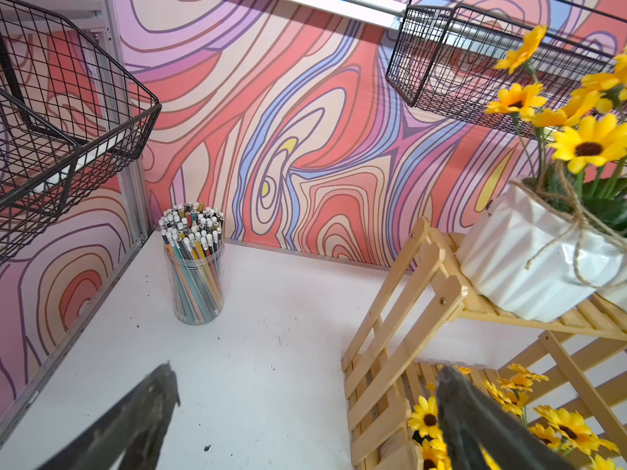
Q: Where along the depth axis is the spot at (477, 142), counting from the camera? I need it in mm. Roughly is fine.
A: About 529 mm
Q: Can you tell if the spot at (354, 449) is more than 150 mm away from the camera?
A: Yep
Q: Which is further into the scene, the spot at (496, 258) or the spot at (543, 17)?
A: The spot at (543, 17)
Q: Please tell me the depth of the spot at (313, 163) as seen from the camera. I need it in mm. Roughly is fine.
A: About 536 mm
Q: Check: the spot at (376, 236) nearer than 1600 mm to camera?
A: Yep
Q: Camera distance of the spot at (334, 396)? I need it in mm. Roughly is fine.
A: About 414 mm
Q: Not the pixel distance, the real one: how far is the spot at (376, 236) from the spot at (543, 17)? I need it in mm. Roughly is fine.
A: About 440 mm
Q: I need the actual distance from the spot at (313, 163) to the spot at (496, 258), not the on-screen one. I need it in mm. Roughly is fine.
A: About 384 mm
